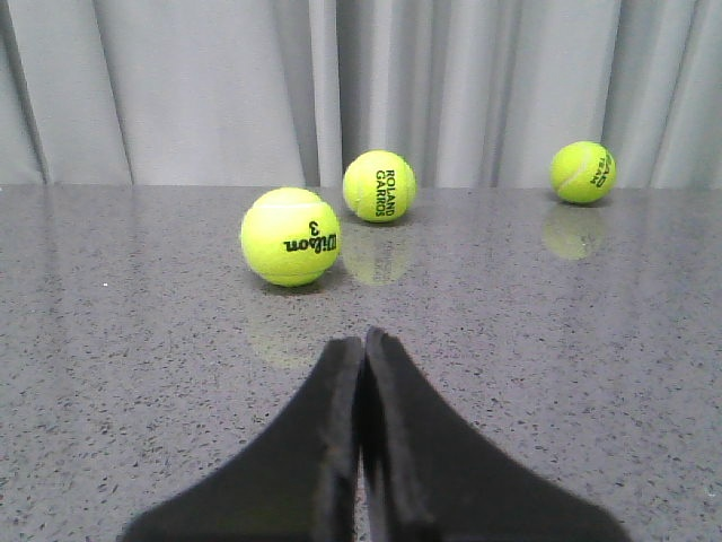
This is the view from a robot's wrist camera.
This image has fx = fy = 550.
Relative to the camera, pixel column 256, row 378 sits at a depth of 27.9 cm.
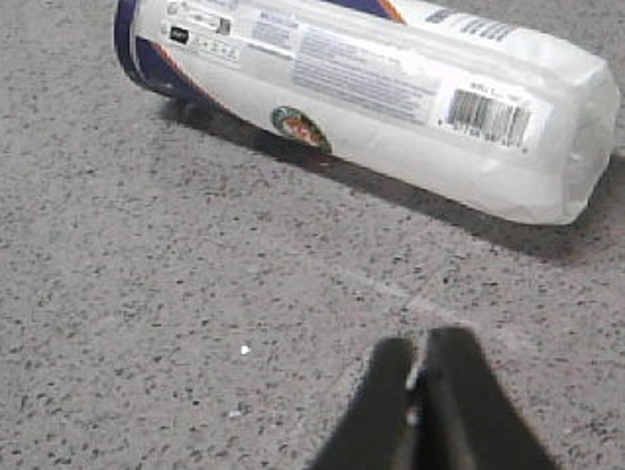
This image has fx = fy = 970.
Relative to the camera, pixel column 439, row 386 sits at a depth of 9.8 cm.
